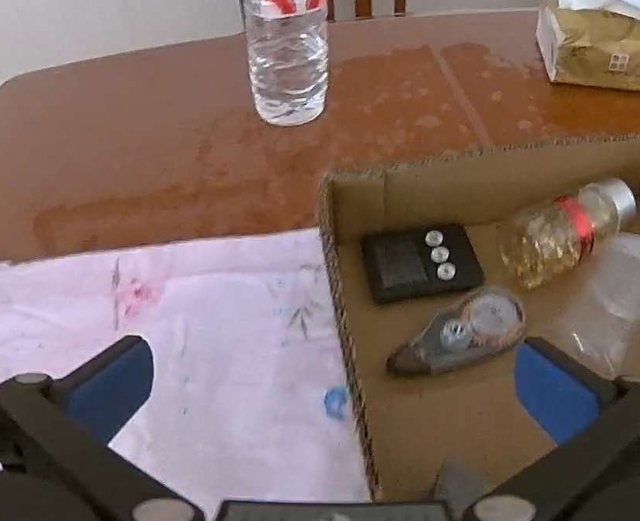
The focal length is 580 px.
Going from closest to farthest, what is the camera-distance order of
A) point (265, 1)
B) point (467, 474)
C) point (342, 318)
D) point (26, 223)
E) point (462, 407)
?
point (467, 474) < point (342, 318) < point (462, 407) < point (265, 1) < point (26, 223)

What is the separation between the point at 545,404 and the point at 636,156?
30.4 centimetres

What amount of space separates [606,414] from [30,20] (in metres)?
1.35

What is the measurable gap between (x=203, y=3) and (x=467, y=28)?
781 millimetres

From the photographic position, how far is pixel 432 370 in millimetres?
300

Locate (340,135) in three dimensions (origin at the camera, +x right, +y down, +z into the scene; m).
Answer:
(0.017, -0.101, 0.463)

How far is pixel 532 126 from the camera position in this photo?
46.0 centimetres

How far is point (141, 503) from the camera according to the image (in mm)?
65

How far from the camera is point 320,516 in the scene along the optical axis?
0.205 ft

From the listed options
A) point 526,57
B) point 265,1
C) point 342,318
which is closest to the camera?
point 342,318

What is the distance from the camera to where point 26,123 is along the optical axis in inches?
19.82

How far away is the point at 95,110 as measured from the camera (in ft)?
1.66

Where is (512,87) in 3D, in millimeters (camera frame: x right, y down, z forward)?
(178, -157, 499)

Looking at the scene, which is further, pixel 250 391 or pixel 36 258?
pixel 36 258

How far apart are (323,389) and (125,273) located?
0.508 feet

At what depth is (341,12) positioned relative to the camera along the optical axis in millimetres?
1154

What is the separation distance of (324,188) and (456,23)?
1.195 ft

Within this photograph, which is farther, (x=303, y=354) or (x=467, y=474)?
(x=303, y=354)

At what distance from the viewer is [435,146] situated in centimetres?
44.9

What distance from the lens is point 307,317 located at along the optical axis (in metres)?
0.35

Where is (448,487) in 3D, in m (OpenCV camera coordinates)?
(0.052, 0.094, 0.223)

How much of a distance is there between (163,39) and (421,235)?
1051 mm
